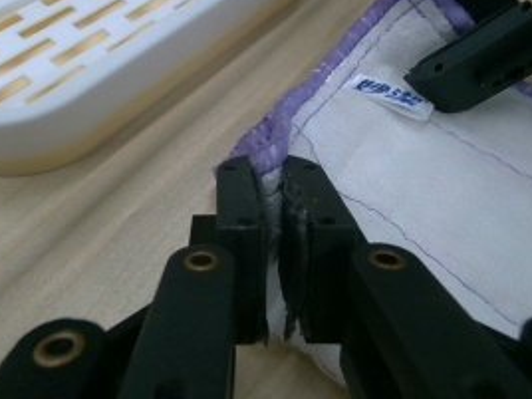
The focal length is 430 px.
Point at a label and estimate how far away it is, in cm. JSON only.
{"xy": [392, 96], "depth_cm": 13.7}
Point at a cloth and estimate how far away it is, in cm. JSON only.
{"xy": [493, 185], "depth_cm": 12.0}
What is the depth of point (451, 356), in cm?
4.9
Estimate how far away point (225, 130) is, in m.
0.144
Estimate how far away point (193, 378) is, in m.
0.048
